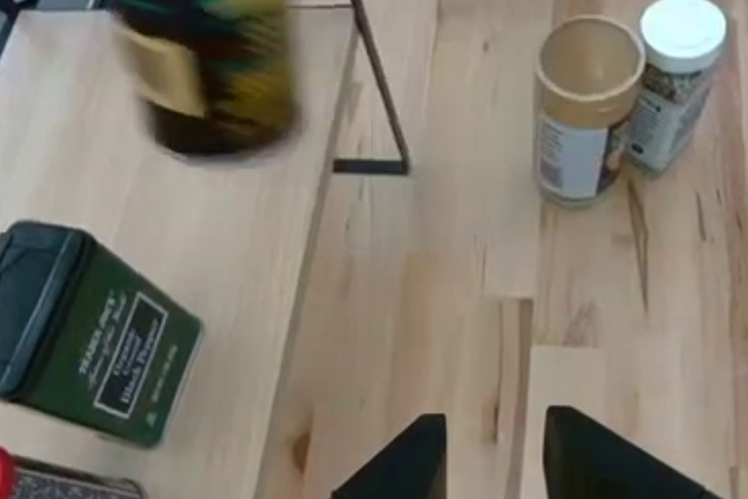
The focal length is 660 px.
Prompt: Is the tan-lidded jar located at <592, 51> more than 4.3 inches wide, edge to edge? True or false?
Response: False

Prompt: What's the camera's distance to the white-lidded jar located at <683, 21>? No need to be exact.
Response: 14 inches

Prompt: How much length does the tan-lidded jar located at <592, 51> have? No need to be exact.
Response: 4 inches

